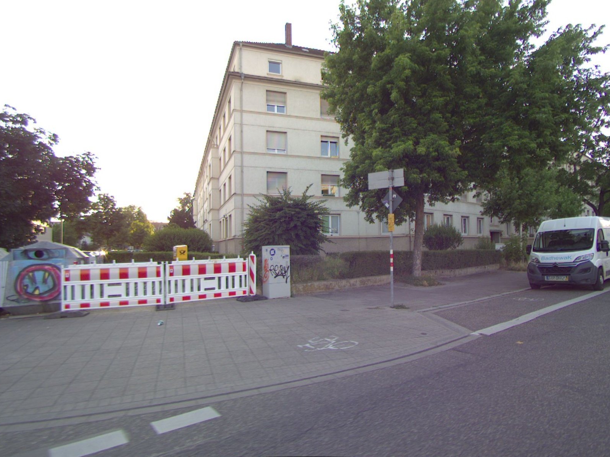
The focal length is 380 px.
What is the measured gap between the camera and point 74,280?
853 cm

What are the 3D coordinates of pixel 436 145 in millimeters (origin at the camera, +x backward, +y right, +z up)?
(-11289, 3974, 2398)

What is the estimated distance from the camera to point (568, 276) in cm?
1186

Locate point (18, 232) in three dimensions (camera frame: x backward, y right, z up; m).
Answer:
(-16.93, -12.83, -0.17)

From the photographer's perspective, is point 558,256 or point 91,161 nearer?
point 558,256

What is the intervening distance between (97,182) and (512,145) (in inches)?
788

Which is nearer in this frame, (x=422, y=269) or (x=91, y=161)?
(x=422, y=269)

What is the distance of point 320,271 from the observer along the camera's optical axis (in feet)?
42.0

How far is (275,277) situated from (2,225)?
13.1 meters

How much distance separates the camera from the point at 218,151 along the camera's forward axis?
36750 mm

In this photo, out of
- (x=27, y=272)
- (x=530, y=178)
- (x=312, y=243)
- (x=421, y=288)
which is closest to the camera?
(x=27, y=272)

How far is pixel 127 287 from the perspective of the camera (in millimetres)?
13288

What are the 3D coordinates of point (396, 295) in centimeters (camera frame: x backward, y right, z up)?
(-1101, 270, -189)

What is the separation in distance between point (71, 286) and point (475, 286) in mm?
12154

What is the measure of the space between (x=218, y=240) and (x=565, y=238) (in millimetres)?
29210

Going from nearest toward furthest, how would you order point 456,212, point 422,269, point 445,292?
1. point 445,292
2. point 422,269
3. point 456,212

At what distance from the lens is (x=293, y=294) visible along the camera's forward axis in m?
10.9

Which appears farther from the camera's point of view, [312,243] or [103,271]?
[312,243]

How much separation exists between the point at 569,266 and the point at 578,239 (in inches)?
85.7

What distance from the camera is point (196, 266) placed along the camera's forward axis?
372 inches

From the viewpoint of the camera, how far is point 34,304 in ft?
27.4

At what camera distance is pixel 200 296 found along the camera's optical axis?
951 cm

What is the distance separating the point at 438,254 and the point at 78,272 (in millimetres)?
14427
